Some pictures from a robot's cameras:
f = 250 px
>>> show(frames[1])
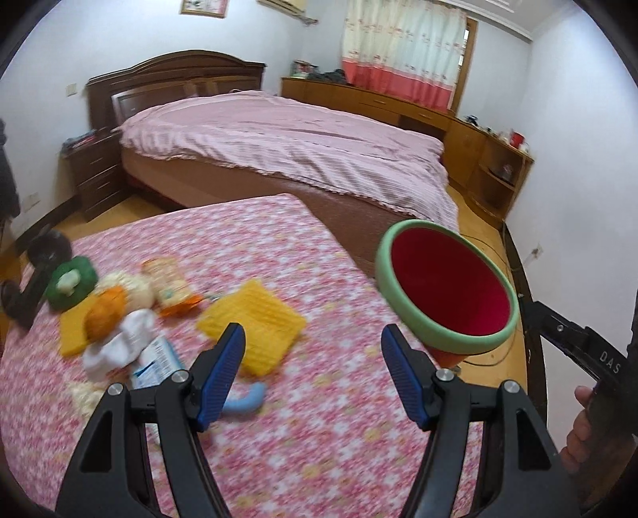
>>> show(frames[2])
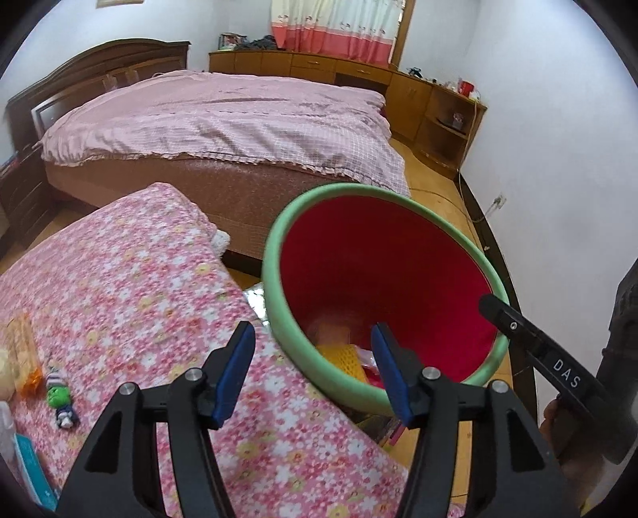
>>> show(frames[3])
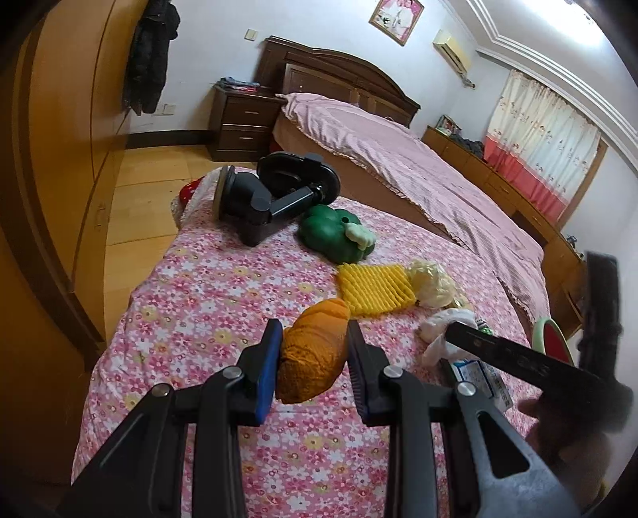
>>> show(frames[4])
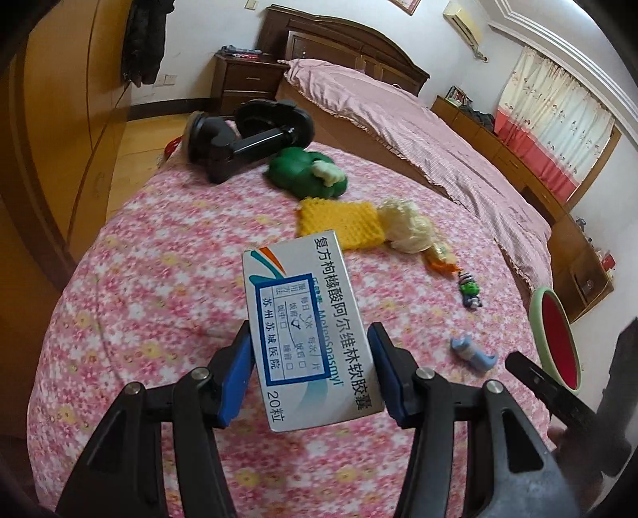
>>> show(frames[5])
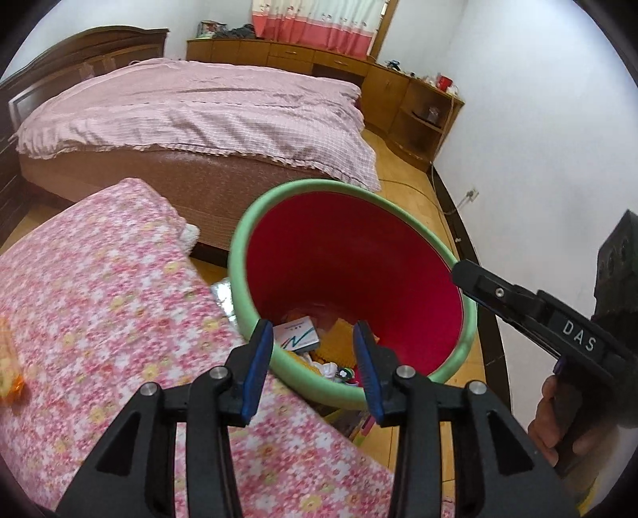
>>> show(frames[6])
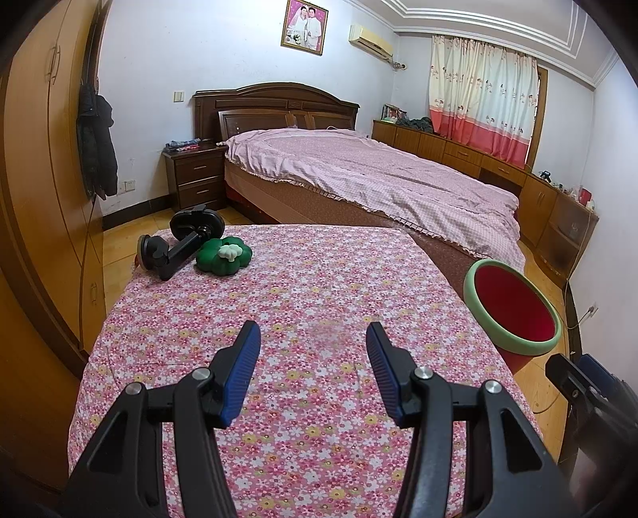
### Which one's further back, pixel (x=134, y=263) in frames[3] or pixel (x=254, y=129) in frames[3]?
pixel (x=254, y=129) in frames[3]

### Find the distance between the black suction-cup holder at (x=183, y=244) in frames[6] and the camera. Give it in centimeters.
About 36.3 centimetres.

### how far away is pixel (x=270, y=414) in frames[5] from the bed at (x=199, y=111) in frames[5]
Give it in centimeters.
Best guess: 76.6 centimetres.

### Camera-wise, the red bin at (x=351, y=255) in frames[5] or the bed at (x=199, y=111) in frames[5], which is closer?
The closer one is the red bin.

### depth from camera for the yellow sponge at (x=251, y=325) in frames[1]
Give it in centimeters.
Maybe 21.2 centimetres.

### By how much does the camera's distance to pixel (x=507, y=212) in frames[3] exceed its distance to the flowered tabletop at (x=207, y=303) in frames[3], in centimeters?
About 211.6 centimetres.

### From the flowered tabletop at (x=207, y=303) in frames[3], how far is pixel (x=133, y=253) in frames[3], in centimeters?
Around 88.8 centimetres.

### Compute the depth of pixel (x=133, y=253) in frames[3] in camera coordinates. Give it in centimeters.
Approximately 78.4 centimetres.

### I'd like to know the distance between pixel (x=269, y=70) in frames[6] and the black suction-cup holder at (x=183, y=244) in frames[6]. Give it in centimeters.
It comes to 229.6 centimetres.

